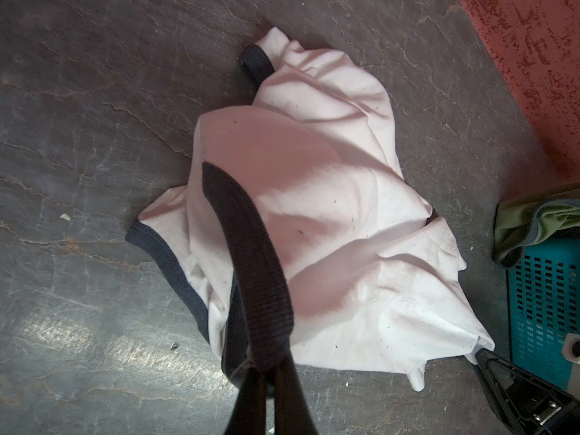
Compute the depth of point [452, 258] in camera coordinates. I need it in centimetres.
33.5 cm
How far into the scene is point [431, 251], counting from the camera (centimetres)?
30.3 cm
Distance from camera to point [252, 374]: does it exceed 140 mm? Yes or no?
no
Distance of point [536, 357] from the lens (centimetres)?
48.7 cm
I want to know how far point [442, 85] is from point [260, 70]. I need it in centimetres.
30.2 cm
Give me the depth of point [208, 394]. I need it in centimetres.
22.1 cm
